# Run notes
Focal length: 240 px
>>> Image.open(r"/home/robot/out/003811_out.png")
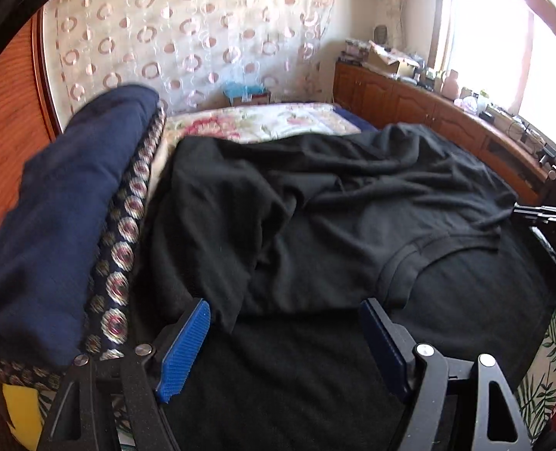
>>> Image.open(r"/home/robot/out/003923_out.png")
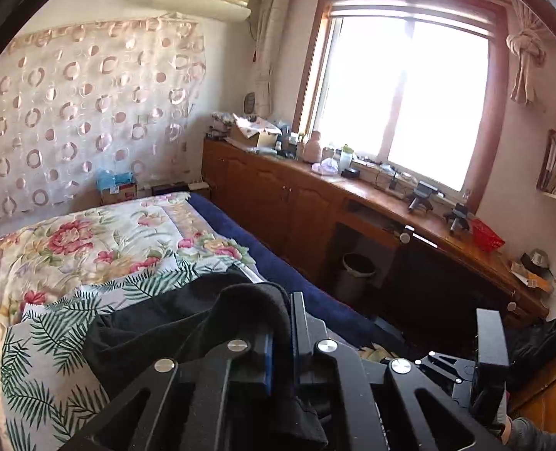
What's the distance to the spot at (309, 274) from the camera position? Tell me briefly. Depth: 60.7 in.
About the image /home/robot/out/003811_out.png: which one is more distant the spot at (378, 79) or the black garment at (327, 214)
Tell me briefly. The farther one is the spot at (378, 79).
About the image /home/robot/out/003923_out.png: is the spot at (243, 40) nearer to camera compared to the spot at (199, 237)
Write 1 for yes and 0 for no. 0
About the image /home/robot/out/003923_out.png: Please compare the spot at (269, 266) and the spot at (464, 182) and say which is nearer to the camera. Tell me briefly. The spot at (269, 266) is nearer the lens.
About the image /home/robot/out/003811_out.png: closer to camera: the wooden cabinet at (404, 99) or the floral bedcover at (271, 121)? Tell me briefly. The floral bedcover sits closer.
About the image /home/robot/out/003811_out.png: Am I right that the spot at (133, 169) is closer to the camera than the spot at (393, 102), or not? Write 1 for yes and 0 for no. 1
